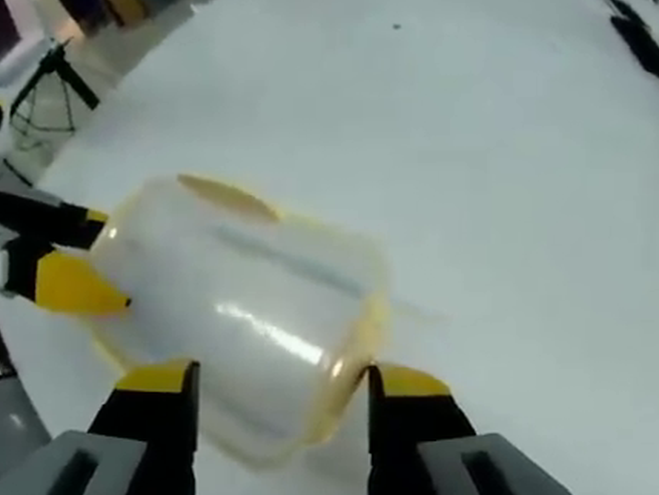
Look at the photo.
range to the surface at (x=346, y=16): 0.37 meters.
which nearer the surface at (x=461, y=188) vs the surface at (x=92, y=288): The surface at (x=92, y=288).
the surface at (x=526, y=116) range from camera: 0.23 meters.
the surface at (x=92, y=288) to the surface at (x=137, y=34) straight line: 4.18 meters.
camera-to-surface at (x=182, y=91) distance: 0.37 meters.
